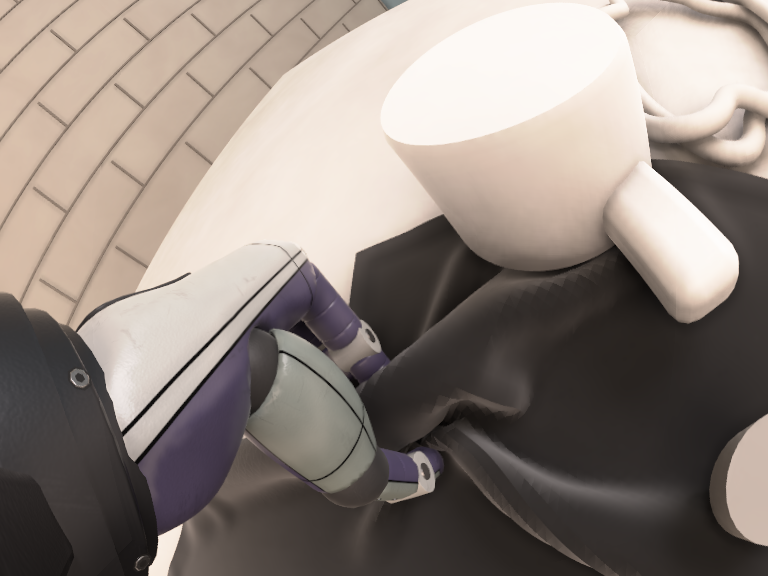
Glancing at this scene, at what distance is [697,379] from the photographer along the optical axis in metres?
0.10

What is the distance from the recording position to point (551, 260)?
14.8 cm

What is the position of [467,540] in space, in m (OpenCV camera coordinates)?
(0.034, 0.102, 0.123)

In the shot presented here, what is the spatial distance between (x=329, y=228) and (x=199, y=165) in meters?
1.00

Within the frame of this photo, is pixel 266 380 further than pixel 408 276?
No

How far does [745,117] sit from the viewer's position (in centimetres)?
11.6

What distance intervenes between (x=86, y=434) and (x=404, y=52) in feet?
1.83

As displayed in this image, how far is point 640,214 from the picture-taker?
107 millimetres

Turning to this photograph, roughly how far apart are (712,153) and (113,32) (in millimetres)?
1419

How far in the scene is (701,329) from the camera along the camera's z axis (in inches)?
4.24

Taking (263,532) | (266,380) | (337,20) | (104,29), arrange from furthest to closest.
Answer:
(337,20) > (104,29) > (263,532) > (266,380)

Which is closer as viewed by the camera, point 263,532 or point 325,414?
point 325,414

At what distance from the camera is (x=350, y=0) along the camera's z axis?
1.49 meters

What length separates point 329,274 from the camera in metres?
0.28

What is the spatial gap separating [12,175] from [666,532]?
128.4 cm

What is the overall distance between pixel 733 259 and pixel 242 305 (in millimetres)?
144

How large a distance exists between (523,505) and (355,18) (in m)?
2.02

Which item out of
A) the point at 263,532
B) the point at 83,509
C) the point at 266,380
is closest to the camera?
the point at 83,509

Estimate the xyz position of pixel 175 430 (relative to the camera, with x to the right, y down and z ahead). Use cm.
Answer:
(-3.4, 2.3, 5.0)

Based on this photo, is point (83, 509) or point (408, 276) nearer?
point (83, 509)

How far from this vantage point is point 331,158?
0.39 meters

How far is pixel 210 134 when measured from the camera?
1082mm

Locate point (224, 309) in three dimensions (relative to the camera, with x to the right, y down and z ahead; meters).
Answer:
(-0.034, 0.005, 0.075)
